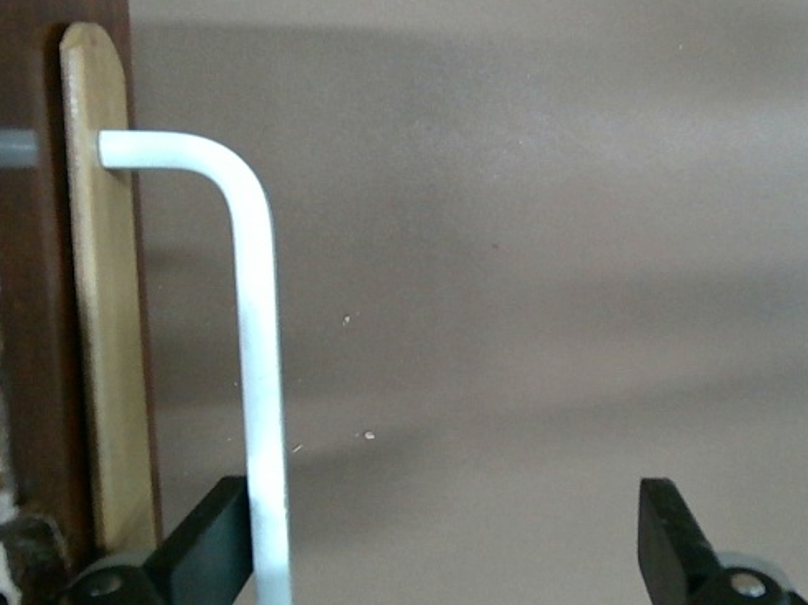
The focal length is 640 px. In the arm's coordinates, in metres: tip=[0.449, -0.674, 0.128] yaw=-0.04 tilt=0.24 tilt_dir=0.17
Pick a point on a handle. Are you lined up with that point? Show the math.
Handle: pixel (253, 419)
Going straight down, the gripper lands at: (399, 397)
Offset right in the picture ~ -0.044 m
Offset up in the picture ~ 0.035 m, after correcting for the viewing angle (in raw pixels, the point is below the landing spot)
Picture right, in the arm's axes = (cos(yaw), sin(yaw)) = (cos(-0.04), sin(-0.04)) = (0.999, -0.040)
Picture up, in the arm's axes = (-sin(yaw), cos(yaw)) = (0.040, 0.999)
Move = offset right * picture right + offset up * picture up = -0.044 * (0.999, -0.040) + 0.035 * (0.040, 0.999) = (-0.043, 0.037) m
New position = tip + move = (0.449, -0.674) + (-0.043, 0.037) = (0.406, -0.637) m
Length of the move = sqrt((-0.043)**2 + 0.037**2) = 0.057 m
Lined up (within 0.02 m)? 0.057 >= 0.02, so no
